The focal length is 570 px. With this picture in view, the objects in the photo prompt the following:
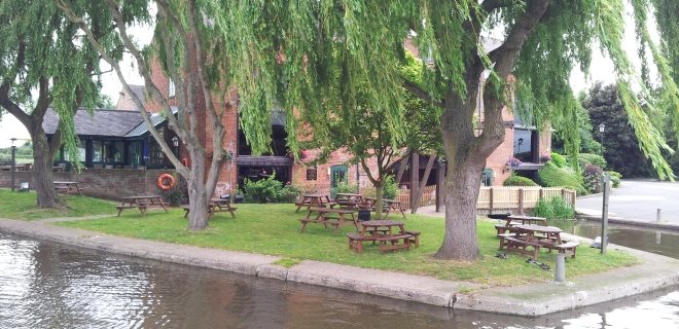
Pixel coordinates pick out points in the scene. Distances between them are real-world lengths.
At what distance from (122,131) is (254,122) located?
816 inches

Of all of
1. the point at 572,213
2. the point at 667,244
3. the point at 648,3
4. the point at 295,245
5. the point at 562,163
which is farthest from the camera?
the point at 562,163

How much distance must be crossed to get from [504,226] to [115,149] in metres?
22.9

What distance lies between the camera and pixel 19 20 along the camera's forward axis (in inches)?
690

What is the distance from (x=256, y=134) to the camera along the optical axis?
10758 millimetres

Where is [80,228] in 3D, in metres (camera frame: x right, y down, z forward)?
(-7.40, 1.84, 16.38)

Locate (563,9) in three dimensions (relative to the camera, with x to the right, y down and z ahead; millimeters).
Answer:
(4129, -2857, 10562)

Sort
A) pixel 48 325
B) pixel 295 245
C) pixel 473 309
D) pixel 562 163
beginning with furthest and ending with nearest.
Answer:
pixel 562 163 > pixel 295 245 > pixel 473 309 > pixel 48 325

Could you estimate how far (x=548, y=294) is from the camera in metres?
9.12

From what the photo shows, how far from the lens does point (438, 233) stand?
1572cm

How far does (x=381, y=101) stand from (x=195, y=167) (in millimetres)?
7414

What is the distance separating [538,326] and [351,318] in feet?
8.50

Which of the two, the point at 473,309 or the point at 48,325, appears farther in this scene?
the point at 473,309

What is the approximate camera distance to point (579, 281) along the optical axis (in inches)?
402

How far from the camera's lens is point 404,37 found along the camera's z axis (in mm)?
10594

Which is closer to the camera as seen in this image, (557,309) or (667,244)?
(557,309)

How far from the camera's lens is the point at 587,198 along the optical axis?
110 ft

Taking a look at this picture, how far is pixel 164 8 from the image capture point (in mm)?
15039

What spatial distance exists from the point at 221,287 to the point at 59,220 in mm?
11082

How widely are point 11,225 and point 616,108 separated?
5038cm

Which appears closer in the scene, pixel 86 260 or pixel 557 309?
pixel 557 309

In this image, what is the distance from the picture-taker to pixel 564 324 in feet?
26.5

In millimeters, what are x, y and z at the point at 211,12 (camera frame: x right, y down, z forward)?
(-3021, -3579, 13500)
